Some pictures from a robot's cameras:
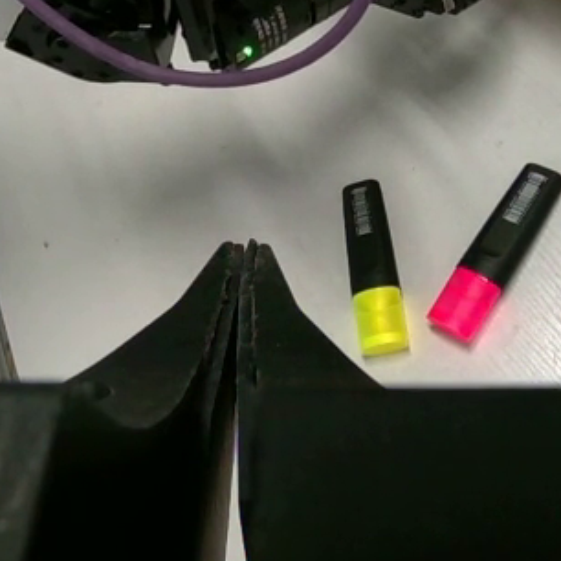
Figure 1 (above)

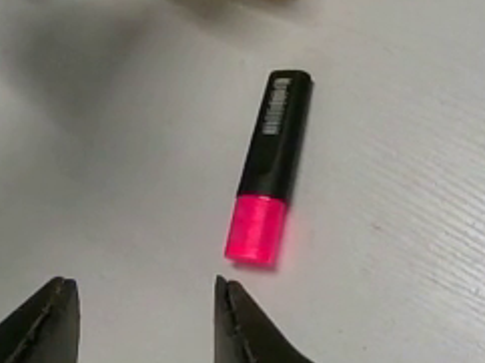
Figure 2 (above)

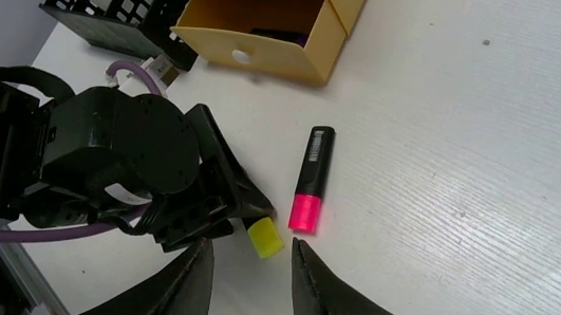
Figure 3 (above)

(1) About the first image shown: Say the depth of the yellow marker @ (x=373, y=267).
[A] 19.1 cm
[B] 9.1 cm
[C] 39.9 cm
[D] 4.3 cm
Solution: C
